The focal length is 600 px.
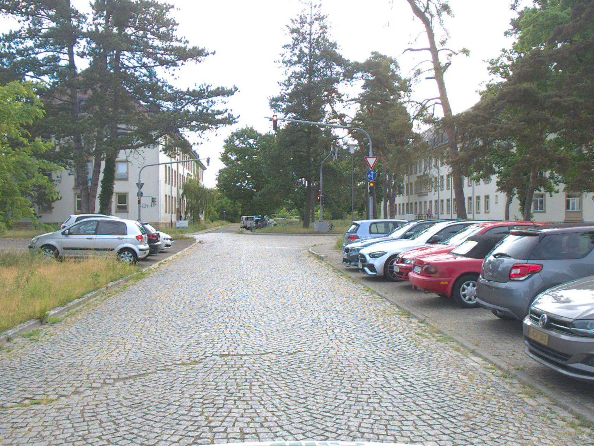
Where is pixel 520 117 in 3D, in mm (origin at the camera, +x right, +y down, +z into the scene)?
(7802, -3504, 21081)

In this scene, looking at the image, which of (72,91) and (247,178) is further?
(247,178)

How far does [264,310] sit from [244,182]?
67997 mm

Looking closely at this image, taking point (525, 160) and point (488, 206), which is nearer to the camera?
point (525, 160)

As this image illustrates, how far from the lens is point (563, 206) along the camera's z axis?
71.3 metres

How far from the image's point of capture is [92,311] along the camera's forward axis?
409 inches

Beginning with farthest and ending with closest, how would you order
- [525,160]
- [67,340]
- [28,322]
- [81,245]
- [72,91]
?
[72,91], [525,160], [81,245], [28,322], [67,340]

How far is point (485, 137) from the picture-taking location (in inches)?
829

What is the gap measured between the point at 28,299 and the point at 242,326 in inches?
165

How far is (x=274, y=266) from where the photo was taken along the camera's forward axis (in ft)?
62.3

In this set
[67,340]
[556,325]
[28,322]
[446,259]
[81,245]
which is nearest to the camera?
[556,325]

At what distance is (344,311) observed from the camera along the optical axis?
10.0 m

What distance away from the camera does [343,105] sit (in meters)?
59.5

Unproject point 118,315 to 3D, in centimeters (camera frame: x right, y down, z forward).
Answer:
(-288, 141, 962)

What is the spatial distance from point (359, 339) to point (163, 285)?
7238 mm

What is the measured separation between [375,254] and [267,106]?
1912 inches

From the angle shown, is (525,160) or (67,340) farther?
(525,160)

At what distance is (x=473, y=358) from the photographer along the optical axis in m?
7.11

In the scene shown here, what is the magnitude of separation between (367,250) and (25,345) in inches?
386

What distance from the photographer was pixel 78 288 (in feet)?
39.6

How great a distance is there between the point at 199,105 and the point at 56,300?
1204 inches

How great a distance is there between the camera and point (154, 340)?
756 centimetres

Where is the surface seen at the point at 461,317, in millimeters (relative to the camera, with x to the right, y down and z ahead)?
(2641, 1450, 9701)
